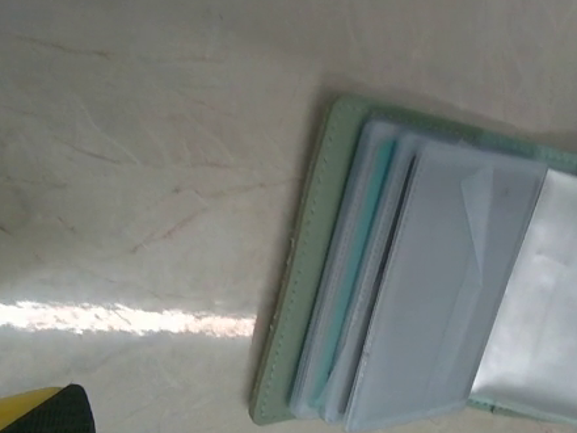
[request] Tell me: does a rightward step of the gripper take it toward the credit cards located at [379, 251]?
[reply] yes
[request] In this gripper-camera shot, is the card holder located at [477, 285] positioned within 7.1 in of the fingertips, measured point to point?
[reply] yes
